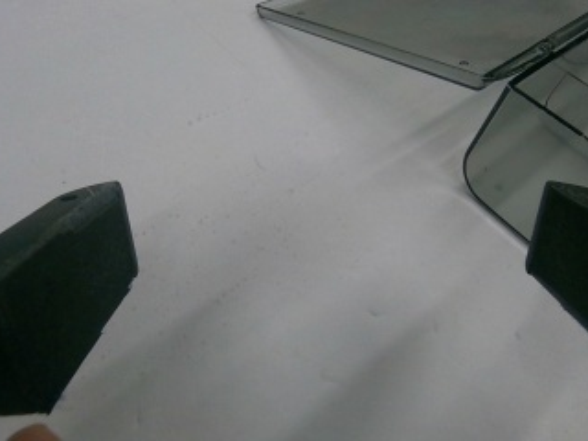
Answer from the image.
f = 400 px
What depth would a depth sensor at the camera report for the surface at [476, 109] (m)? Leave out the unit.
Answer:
0.176
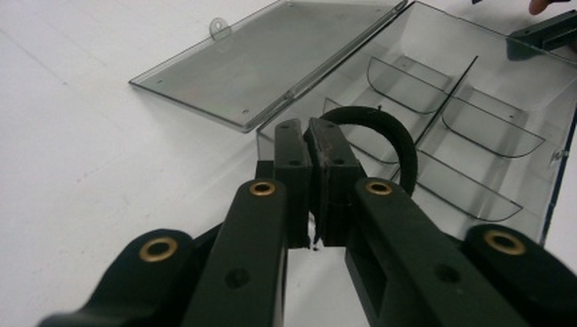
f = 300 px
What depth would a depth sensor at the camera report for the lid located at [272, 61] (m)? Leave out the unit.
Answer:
0.241
